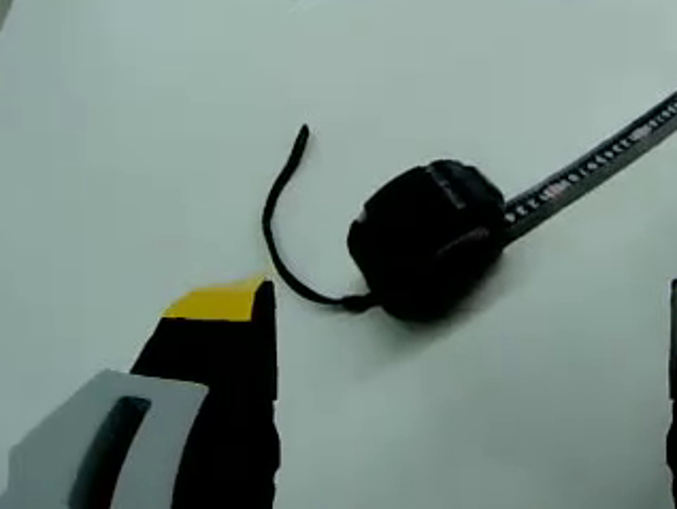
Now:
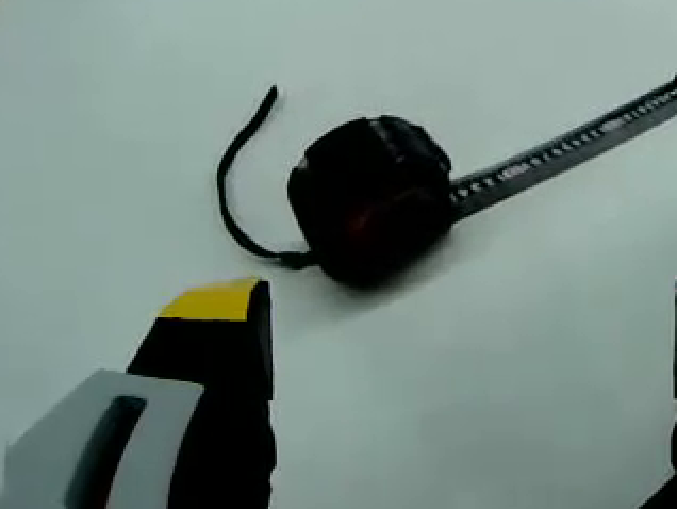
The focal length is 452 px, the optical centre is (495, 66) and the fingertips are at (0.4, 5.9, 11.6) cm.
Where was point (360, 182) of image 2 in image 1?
[419, 227]
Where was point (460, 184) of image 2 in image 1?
[507, 209]
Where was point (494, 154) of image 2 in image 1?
[536, 177]
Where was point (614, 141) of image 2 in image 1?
[643, 148]
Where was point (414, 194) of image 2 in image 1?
[471, 236]
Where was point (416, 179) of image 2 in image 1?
[474, 222]
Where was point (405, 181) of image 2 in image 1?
[463, 225]
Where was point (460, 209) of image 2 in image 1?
[509, 234]
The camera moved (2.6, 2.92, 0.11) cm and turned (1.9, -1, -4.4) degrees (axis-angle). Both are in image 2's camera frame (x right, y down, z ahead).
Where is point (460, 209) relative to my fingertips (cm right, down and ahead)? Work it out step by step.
Same point in image 1: (509, 234)
Lens distortion: small
With the camera's turn undone = (509, 234) rotated by (-1.9, 1, 4.4) degrees = (503, 252)
Disparity in x = 503 - 460 = 43 px
Pixels from centre = 503 - 495 = 8 px
Depth = (focal length * move right - pixels from centre * move ahead) / disparity = (452 * 2.6 - 8 * 0.11) / 43 = (1175.2 - 0.88) / 43 = 1174.32 / 43 = 27.3 cm
Right of the camera ~ -2.1 cm
Down from the camera ~ 9.0 cm
From the fingertips = (right, down, depth) - fingertips = (-2.1, 9.0, 27.3) - (0.4, 5.9, 11.6) = (-2.5, 3.1, 15.7) cm
Would closing now pinch that exact spot? no
